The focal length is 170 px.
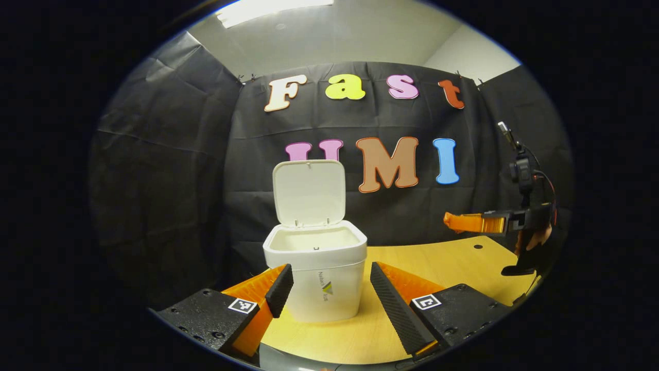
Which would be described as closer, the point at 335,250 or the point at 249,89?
the point at 335,250

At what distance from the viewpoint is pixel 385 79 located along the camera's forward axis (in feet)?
2.37

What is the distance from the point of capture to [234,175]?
0.86 m

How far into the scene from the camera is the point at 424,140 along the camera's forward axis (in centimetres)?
71.7

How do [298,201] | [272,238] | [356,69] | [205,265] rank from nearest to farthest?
[272,238]
[298,201]
[205,265]
[356,69]

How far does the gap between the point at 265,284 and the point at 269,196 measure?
33.20 inches

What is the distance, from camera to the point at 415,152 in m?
0.73

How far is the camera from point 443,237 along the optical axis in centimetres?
74.7

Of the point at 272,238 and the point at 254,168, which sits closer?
the point at 272,238

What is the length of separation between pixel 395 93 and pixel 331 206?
810 millimetres

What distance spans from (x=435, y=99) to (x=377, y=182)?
0.68 m

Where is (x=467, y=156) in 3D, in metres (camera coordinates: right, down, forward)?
(0.771, -0.196, 0.654)

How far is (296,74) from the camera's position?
815mm

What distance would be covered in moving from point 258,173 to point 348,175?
51.2cm

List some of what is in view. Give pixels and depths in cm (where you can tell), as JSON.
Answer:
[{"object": "black cloth wall", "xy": [165, 169]}, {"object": "white garbage bin", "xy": [319, 272], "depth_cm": 26.3}, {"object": "desktop", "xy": [442, 263], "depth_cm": 48.1}]

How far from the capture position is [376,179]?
0.79 meters

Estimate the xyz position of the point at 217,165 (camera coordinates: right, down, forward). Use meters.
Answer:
(-0.655, -0.145, 0.773)

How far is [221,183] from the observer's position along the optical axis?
82.7cm
